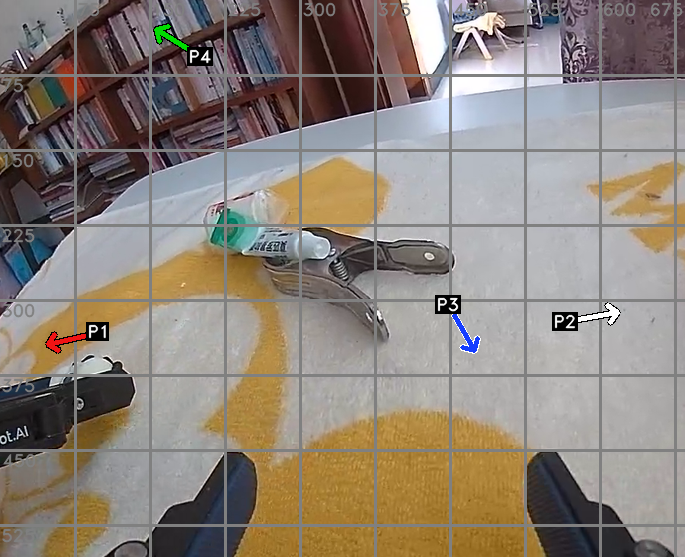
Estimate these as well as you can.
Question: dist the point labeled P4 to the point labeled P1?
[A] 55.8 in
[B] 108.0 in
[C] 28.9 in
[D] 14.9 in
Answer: [A]

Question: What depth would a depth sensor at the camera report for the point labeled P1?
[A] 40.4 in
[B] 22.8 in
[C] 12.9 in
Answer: [C]

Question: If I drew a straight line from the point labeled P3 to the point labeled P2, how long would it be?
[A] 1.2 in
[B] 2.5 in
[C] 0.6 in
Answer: [B]

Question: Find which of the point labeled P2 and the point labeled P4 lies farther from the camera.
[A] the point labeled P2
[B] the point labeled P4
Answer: [B]

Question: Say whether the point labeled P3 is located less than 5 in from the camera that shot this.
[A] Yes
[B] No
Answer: [B]

